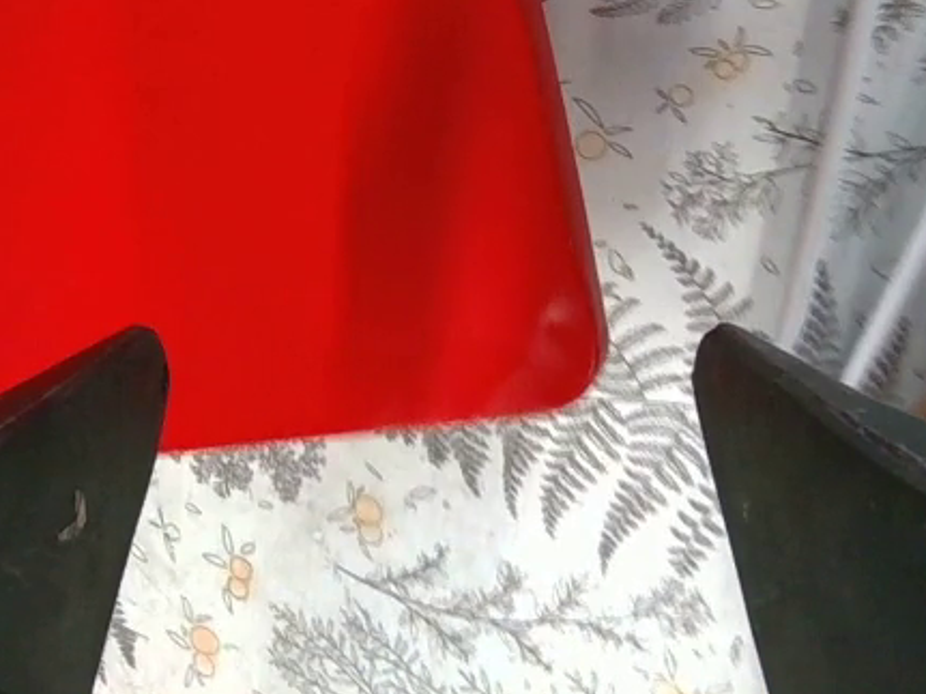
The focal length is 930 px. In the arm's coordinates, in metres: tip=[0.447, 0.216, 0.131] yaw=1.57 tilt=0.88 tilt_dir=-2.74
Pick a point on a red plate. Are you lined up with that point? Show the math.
Red plate: pixel (200, 31)
Spot straight below the gripper: (534, 297)
Offset right in the image: about -0.080 m
Offset up in the image: about 0.059 m
Image right, in the arm's axes = (cos(yaw), sin(yaw)) = (cos(1.57), sin(1.57)) = (0.001, 1.000)
Image up, in the arm's axes = (-sin(yaw), cos(yaw)) = (-1.000, 0.001)
Move = offset right * image right + offset up * image up = -0.080 * (0.001, 1.000) + 0.059 * (-1.000, 0.001) = (-0.059, -0.080) m
Goal = tip + move = (0.447, 0.216) + (-0.059, -0.080) = (0.388, 0.136) m
Distance to move = sqrt((-0.059)^2 + (-0.080)^2) = 0.099 m
Lined up (within 0.02 m)? 0.099 >= 0.02, so no
